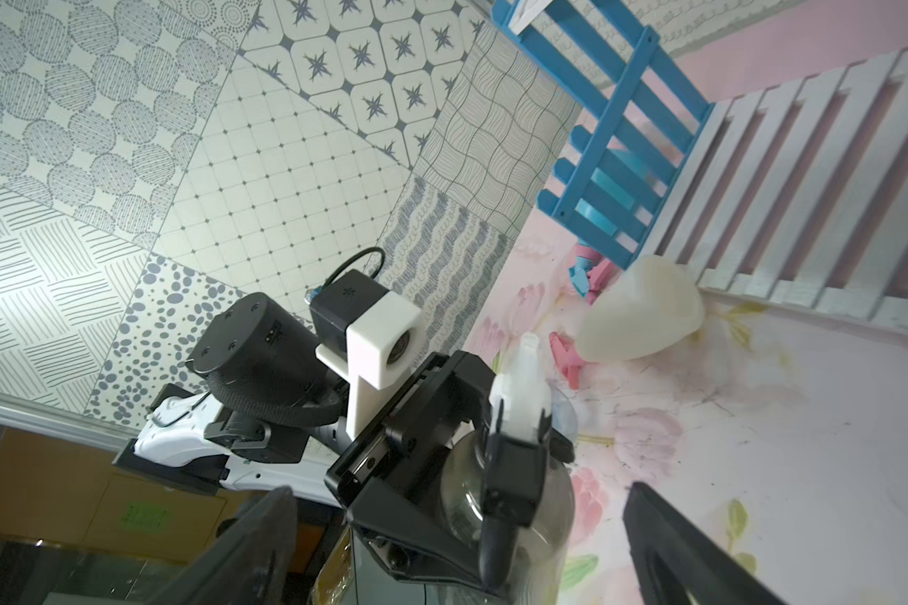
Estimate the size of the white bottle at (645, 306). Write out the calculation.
Real span ≈ 13.4 cm
Endpoints: (576, 347), (691, 280)
Span in pixels = √((691 − 576)² + (347 − 280)²) = 133 px
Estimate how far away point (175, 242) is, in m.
0.624
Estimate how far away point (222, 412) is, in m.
0.303
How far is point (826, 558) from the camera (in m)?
0.223
